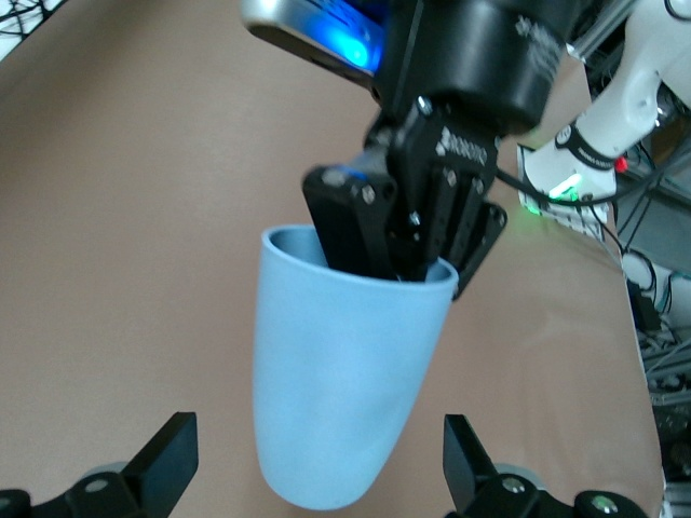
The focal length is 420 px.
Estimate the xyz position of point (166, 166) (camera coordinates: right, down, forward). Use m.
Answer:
(-0.268, -0.143, 0.612)

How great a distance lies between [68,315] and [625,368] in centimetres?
87.5

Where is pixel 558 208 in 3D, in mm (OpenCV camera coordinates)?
(453, -119, 900)

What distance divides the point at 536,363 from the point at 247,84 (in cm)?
68.9

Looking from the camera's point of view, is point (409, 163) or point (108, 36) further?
point (108, 36)

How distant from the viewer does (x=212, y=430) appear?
18.75 inches

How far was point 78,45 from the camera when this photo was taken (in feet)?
2.16

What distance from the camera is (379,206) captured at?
0.19 m

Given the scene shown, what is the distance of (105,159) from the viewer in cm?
58.4

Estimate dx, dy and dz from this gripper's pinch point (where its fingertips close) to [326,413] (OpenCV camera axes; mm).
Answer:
(0, 7, 29)

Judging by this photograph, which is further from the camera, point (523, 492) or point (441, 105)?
point (441, 105)

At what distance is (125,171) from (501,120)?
1.798 ft

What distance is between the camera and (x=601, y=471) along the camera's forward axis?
0.63m

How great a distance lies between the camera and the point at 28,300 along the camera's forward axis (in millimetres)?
472

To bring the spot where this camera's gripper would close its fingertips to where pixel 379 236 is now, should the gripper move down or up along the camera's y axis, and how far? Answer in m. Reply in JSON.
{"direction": "up", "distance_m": 0.074}

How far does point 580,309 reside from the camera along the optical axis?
30.62 inches

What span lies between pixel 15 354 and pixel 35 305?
0.06 meters

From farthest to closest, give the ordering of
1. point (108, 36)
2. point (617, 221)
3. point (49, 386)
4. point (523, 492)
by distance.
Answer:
point (617, 221)
point (108, 36)
point (49, 386)
point (523, 492)

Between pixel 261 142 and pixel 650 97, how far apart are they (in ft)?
2.26

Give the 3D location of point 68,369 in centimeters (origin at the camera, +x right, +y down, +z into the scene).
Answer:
(-30.7, 11.6, 45.5)

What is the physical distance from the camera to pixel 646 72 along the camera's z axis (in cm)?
71.7

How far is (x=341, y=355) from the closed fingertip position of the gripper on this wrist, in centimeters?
2.8

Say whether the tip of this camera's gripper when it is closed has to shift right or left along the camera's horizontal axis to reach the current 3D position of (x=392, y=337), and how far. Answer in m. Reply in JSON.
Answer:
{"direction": "right", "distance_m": 0.029}

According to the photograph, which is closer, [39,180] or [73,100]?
[39,180]

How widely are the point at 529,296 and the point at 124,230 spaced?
2.160 feet

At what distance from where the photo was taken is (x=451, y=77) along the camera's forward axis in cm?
19.4

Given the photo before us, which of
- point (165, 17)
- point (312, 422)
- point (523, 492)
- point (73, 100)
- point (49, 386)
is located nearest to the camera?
point (523, 492)
